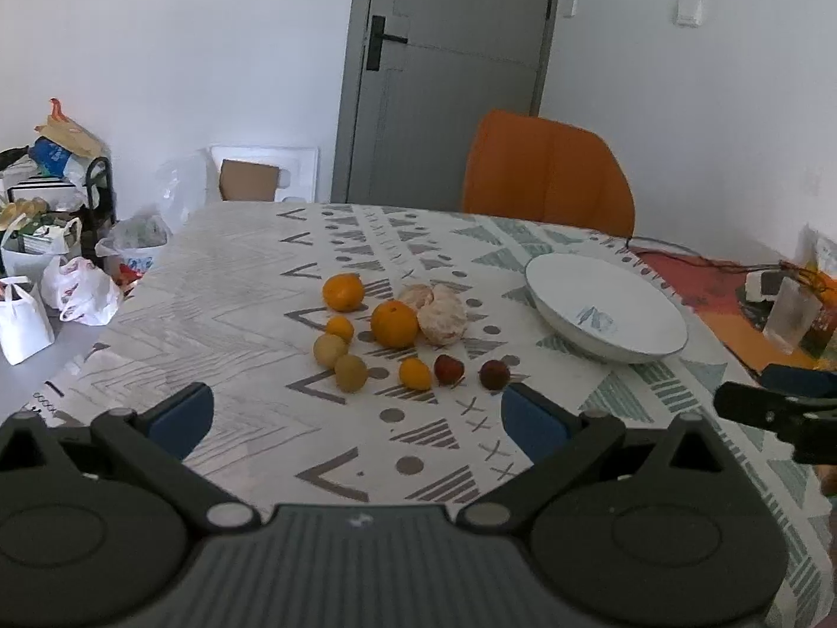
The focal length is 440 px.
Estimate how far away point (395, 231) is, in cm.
59.1
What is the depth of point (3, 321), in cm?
106.9
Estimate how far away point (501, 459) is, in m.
0.276
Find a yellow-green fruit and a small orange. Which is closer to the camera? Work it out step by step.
Yellow-green fruit: at (349, 368), depth ~ 32.2 cm
Small orange: at (395, 326), depth ~ 36.3 cm
Depths: 32.2 < 36.3
Closer to the camera: yellow-green fruit
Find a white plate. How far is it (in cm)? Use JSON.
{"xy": [599, 304], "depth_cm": 47.2}
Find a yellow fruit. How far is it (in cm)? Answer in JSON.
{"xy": [339, 326], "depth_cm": 36.5}
